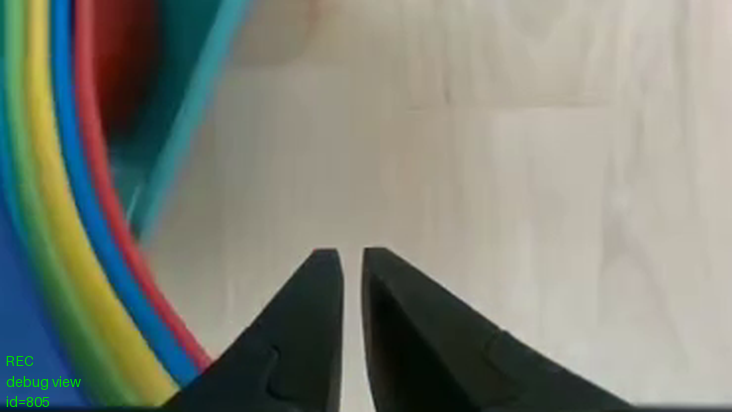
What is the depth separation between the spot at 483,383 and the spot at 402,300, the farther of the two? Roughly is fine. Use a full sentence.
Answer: Compared with the spot at 483,383, the spot at 402,300 is farther from the lens by 0.02 meters.
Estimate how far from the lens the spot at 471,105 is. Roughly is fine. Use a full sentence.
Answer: From where the picture was taken, the spot at 471,105 is about 0.15 meters away.
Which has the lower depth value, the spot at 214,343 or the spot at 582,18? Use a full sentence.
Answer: Looking at the spot at 214,343 and the spot at 582,18, what sits nearer the lens is the spot at 582,18.
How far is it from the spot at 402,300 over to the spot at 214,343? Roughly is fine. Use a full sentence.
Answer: The spot at 402,300 and the spot at 214,343 are 0.10 meters apart.
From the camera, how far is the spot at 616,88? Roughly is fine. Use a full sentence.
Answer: The camera is separated from the spot at 616,88 by 0.15 meters.
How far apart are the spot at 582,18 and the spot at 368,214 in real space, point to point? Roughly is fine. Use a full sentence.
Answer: The spot at 582,18 and the spot at 368,214 are 0.07 meters apart.
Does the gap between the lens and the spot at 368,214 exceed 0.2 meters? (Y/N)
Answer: N.
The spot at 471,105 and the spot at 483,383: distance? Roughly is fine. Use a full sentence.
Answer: The actual distance between the spot at 471,105 and the spot at 483,383 is close to 0.10 meters.
